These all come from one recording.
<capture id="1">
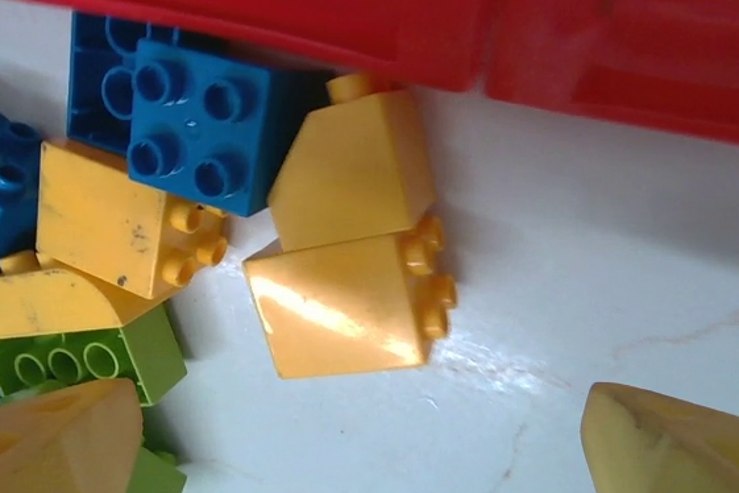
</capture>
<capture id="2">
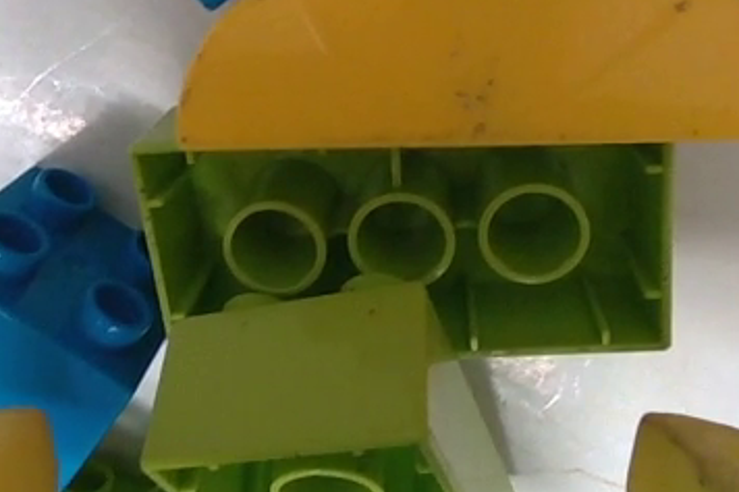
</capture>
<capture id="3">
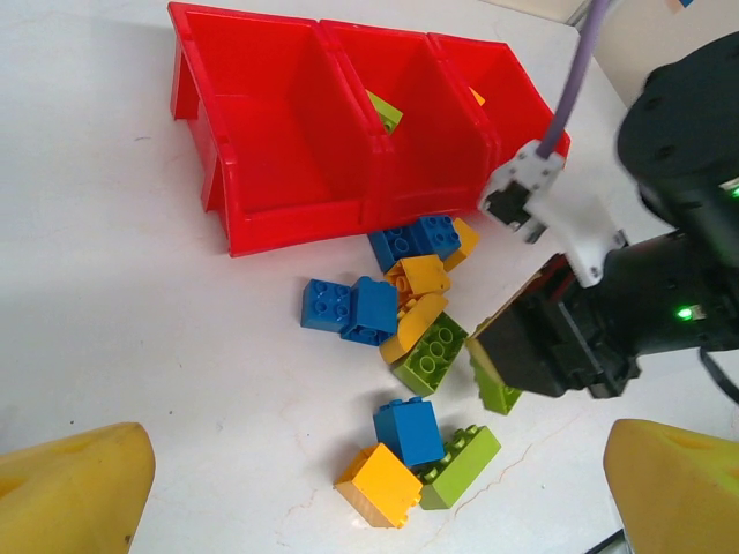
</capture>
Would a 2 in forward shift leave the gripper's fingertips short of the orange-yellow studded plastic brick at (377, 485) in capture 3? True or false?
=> true
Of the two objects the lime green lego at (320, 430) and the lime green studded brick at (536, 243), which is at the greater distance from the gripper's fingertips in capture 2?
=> the lime green studded brick
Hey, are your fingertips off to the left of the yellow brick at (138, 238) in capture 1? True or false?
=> false
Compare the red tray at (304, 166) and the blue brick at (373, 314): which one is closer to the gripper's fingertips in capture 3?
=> the blue brick
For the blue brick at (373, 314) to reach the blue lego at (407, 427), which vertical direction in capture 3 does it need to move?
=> down
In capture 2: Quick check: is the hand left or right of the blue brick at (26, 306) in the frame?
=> right
